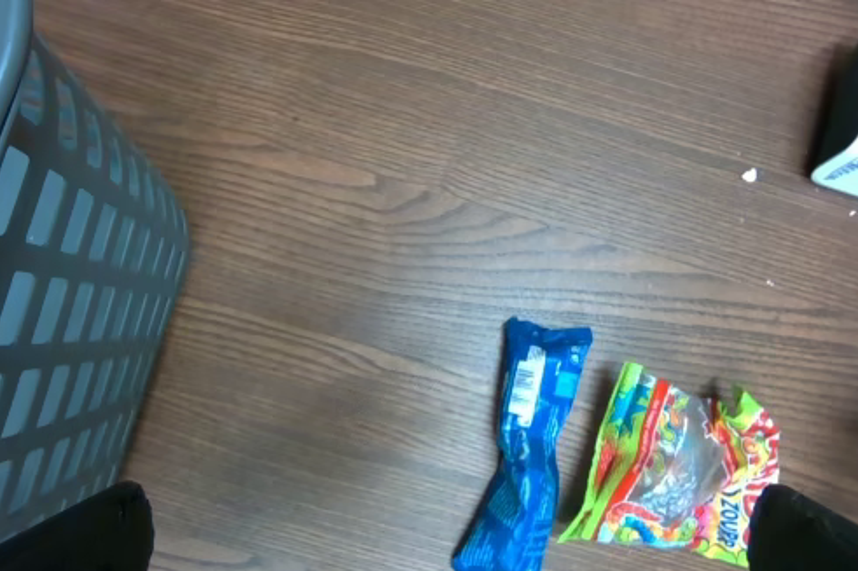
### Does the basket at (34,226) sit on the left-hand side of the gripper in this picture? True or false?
true

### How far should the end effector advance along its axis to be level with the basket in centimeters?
12.2

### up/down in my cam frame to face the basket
up

